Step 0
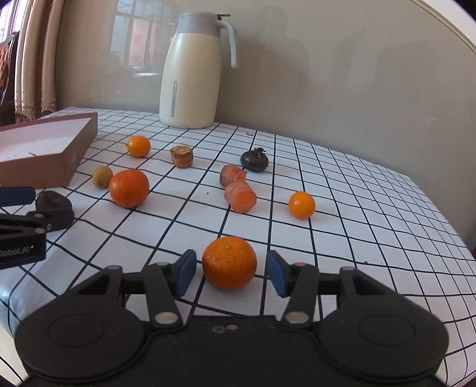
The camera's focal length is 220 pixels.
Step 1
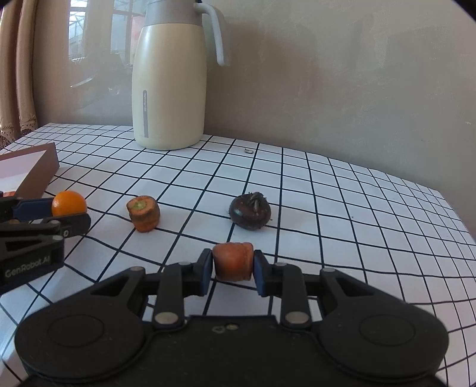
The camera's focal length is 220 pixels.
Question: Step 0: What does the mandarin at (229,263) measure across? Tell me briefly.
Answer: About 3.9 cm across.

